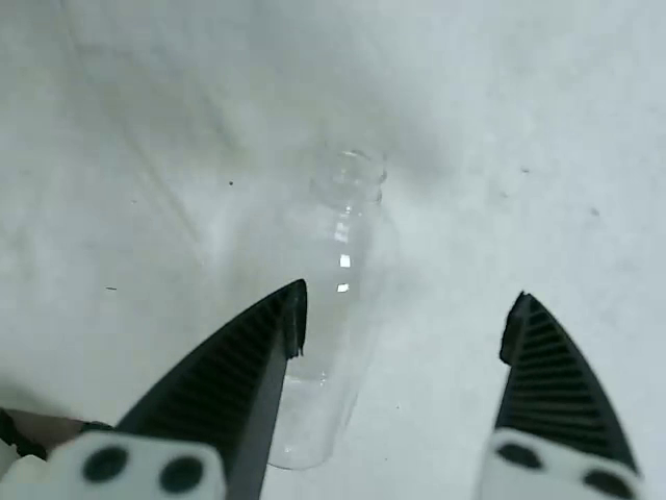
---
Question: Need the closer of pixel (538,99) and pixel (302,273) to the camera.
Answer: pixel (538,99)

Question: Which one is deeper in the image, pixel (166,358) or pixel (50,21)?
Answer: pixel (166,358)

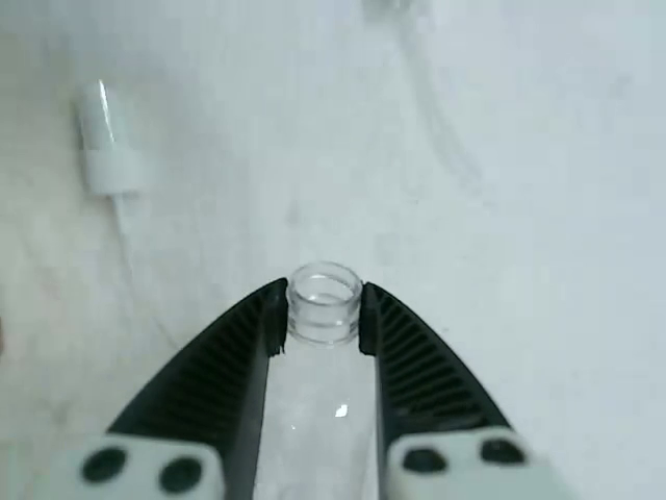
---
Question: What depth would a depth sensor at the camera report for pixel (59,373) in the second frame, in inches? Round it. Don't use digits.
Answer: eight inches

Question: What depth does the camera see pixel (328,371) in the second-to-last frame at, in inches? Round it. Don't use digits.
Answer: eight inches

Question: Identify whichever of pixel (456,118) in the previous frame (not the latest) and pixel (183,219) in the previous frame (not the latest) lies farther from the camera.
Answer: pixel (183,219) in the previous frame (not the latest)

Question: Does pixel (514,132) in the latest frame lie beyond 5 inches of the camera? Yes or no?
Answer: yes

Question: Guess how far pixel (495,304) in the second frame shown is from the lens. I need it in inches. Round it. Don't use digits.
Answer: nine inches

